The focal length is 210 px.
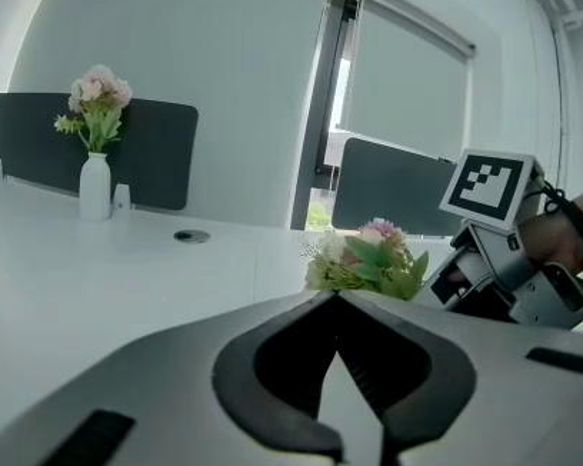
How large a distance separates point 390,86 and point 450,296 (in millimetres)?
851

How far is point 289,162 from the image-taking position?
0.65m

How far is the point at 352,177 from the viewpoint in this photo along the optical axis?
0.49 metres

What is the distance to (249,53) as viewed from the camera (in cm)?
52.6

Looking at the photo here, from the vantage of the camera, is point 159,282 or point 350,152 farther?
point 350,152

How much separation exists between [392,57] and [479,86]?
20.27 inches

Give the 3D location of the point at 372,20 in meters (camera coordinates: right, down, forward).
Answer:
(0.292, -0.840, 0.558)

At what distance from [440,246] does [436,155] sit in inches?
19.95

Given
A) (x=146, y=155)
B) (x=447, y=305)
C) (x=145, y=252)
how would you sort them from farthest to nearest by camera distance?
(x=146, y=155) → (x=145, y=252) → (x=447, y=305)

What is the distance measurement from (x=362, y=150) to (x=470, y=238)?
0.39 m

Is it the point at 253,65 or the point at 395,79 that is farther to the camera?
the point at 395,79

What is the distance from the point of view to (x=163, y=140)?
421 millimetres

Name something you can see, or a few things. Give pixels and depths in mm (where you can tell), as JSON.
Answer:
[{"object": "slim white vase", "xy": [95, 186]}, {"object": "round cable port", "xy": [192, 238]}, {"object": "dark partition panel", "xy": [155, 155], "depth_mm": 428}]

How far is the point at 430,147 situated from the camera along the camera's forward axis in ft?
2.52

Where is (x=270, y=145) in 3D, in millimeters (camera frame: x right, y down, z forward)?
(-69, -265, 626)

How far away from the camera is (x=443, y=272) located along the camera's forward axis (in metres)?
0.16

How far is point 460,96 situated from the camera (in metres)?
0.71

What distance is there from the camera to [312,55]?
21.65 inches
